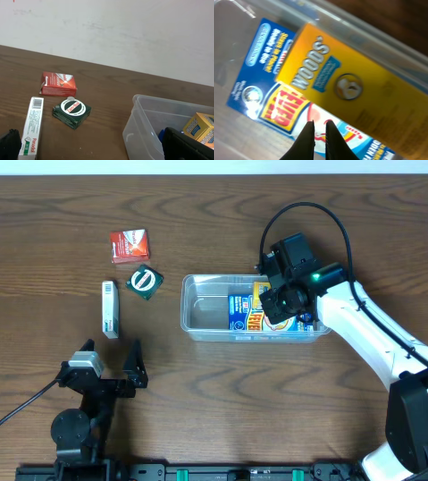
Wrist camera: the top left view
Taken left-right from the claw, the dark green box at column 71, row 112 is located 3.3 cm left.
The distance between the camera and the dark green box at column 71, row 112 comes out to 31.7 cm.
The distance separating the red box at column 58, row 83 from the fingertips is 30.1 cm.
Seen from the wrist camera, the white Panadol box at column 33, row 131 is offset from the fingertips by 8.3 cm left.
To be level with the white Panadol box at column 33, row 131, the gripper must still advance 10.0 cm.
